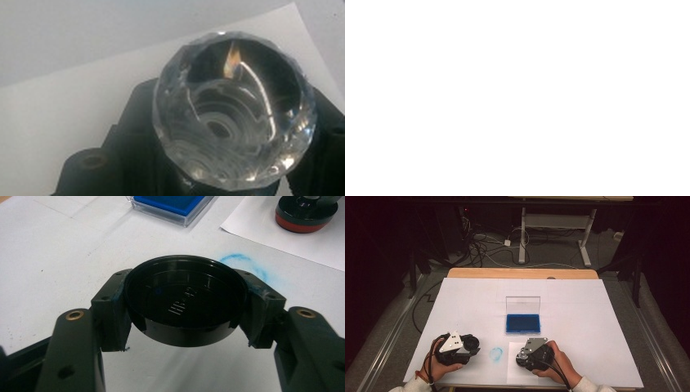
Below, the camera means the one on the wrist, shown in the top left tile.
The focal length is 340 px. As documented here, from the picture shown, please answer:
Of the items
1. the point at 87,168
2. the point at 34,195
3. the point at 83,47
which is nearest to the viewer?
the point at 87,168

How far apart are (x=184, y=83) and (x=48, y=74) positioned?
0.236ft

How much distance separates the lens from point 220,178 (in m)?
0.08

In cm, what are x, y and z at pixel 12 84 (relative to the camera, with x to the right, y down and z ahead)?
(-6.3, -0.5, 13.7)

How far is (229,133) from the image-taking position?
8.7cm

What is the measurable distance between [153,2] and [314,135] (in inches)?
3.92

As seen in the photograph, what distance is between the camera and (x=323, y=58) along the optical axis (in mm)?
147

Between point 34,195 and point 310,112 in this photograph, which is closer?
point 310,112

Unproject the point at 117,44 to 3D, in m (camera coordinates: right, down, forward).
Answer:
(-0.023, -0.023, 0.146)

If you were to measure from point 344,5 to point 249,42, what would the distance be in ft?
0.32

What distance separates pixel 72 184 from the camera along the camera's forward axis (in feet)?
0.22

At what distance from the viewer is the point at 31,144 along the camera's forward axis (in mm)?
129

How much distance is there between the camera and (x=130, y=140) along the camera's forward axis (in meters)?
0.08

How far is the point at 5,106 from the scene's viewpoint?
134 millimetres

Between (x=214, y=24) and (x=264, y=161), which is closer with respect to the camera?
(x=264, y=161)

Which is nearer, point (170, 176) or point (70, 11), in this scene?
point (170, 176)

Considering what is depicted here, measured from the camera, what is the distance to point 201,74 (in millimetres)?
92

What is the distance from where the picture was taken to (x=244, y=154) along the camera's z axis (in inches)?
3.27

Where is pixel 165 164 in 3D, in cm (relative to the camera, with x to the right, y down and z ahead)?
(-0.2, 1.8, 9.0)

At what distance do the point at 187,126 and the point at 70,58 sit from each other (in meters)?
0.08

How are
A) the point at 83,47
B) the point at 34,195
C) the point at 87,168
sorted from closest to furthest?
the point at 87,168 < the point at 34,195 < the point at 83,47

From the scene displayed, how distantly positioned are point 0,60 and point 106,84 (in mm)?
44
